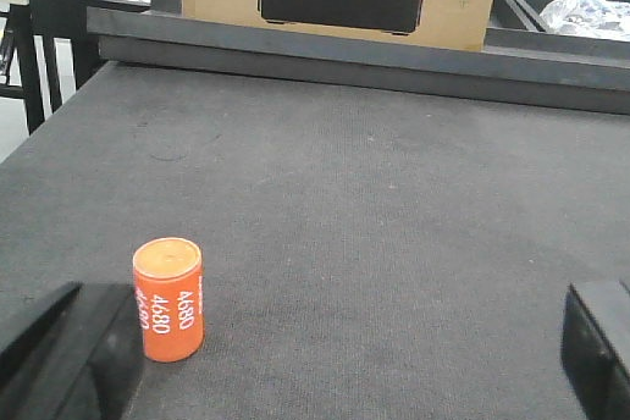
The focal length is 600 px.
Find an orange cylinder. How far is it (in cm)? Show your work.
Location: (167, 264)
Edges: (167, 238), (169, 360)
Span in the image = √((169 - 167)² + (360 - 238)²) = 122 px
True span ≈ 8.8 cm
Distance from the camera = focal length × true span / span in the image = 600 × 8.8 / 122 = 43.3 cm
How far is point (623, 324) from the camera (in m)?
0.097
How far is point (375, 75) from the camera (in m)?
0.933
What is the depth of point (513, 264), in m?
0.593
